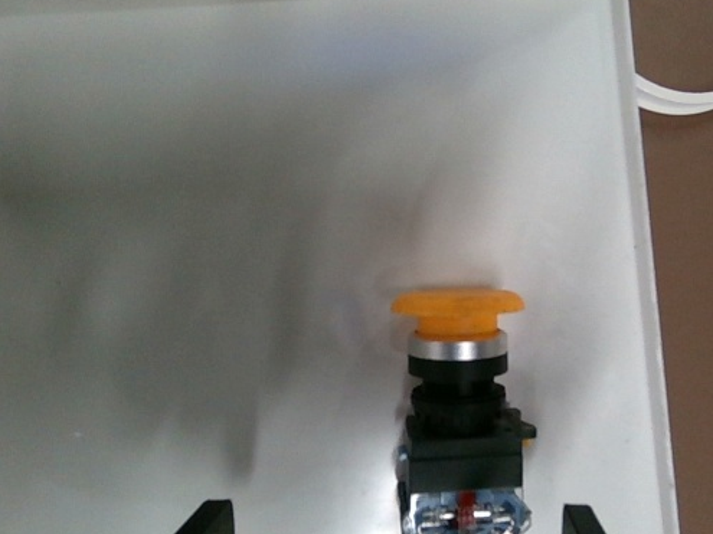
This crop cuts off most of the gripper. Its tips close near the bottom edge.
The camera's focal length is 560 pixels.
* **jaw alignment to the small push button at [458, 429]:** 1.6 centimeters to the right and 2.8 centimeters up
* **the small push button at [458, 429] camera distance:** 15.8 centimeters
